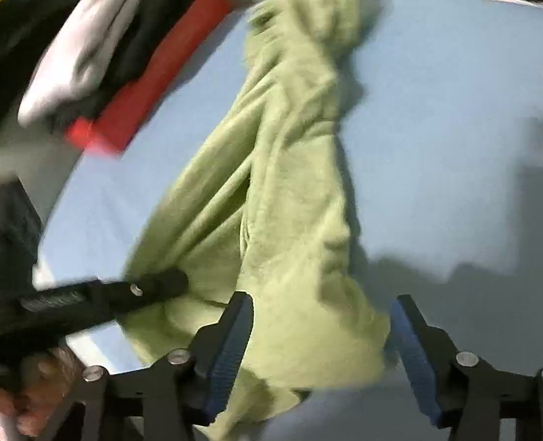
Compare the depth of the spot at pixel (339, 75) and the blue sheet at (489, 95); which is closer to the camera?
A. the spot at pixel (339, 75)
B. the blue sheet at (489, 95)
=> B
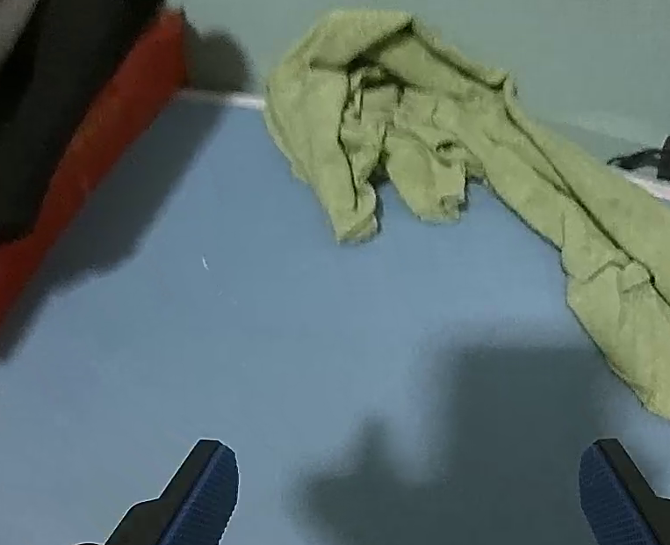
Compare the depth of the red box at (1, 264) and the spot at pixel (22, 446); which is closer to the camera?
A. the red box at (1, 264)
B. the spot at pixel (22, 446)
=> B
